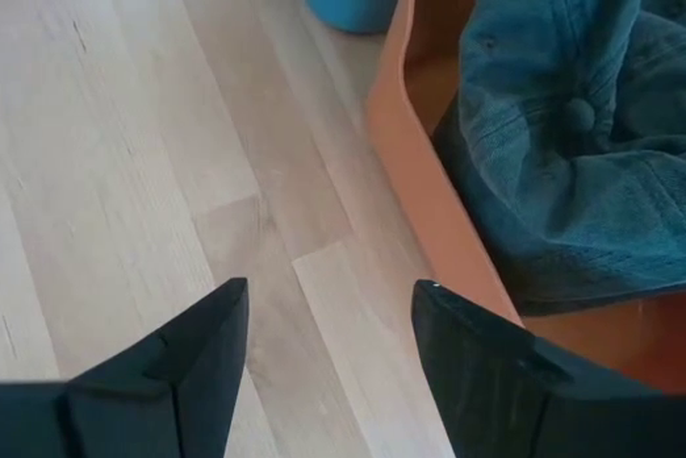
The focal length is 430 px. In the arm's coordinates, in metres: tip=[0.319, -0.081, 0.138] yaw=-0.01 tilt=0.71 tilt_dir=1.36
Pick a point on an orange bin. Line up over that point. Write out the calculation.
Orange bin: pixel (645, 336)
Spot straight below the gripper: (268, 349)
Gap right in the picture ≈ 0.262 m
Gap up in the picture ≈ 0.013 m
Picture right, in the arm's axes = (cos(yaw), sin(yaw)) = (cos(-0.01), sin(-0.01)) = (1.000, -0.010)
Picture up, in the arm's axes = (-sin(yaw), cos(yaw)) = (0.010, 1.000)
Move = gap right × picture right + gap up × picture up = 0.262 × (1.000, -0.010) + 0.013 × (0.010, 1.000) = (0.262, 0.010) m
Goal = tip + move = (0.319, -0.081) + (0.262, 0.010) = (0.581, -0.071) m
Distance to move = √(0.262² + 0.010²) = 0.262 m
Lined up before the move (within 0.02 m)? 0.262 ≥ 0.02, so no
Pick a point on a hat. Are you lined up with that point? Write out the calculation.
Hat: pixel (576, 130)
Spot straight below the gripper: (268, 349)
Gap right in the picture ≈ 0.120 m
Gap up in the picture ≈ 0.086 m
Picture right, in the arm's axes = (cos(yaw), sin(yaw)) = (cos(-0.01), sin(-0.01)) = (1.000, -0.010)
Picture up, in the arm's axes = (-sin(yaw), cos(yaw)) = (0.010, 1.000)
Move = gap right × picture right + gap up × picture up = 0.120 × (1.000, -0.010) + 0.086 × (0.010, 1.000) = (0.121, 0.085) m
Goal = tip + move = (0.319, -0.081) + (0.121, 0.085) = (0.440, 0.004) m
Distance to move = √(0.121² + 0.085²) = 0.148 m
Lined up (within 0.02 m)? 0.148 ≥ 0.02, so no
